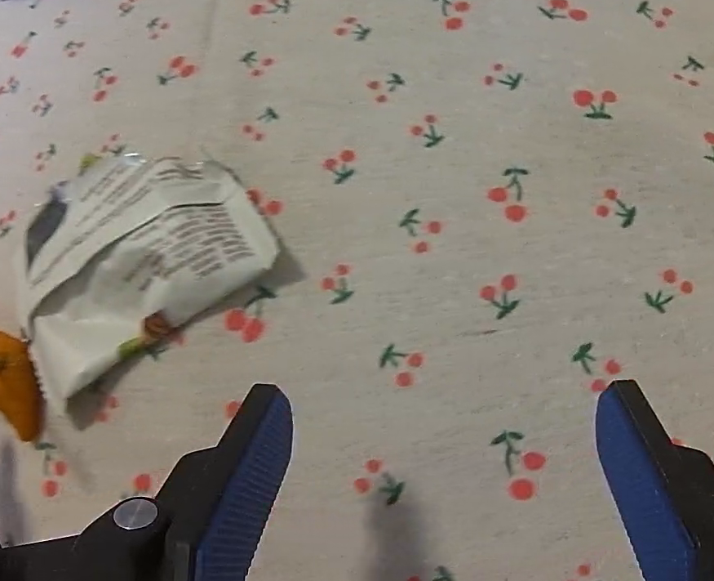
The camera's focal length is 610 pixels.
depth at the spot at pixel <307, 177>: 0.20 m
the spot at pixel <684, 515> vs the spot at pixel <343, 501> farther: The spot at pixel <343, 501>
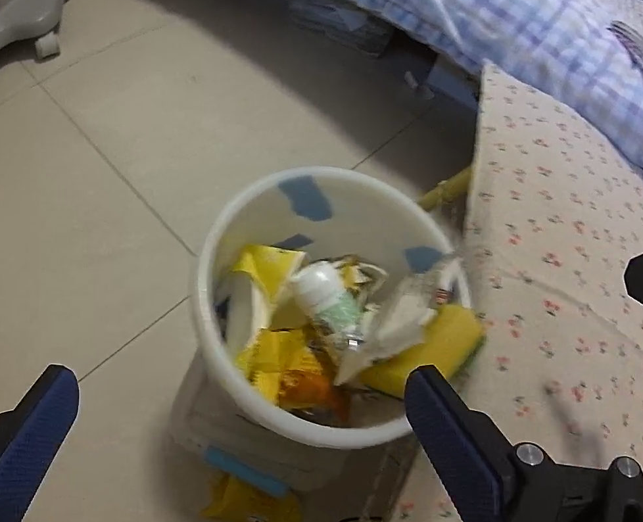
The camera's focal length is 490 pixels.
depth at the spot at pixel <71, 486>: 0.37 m
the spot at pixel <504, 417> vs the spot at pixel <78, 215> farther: The spot at pixel <78, 215>
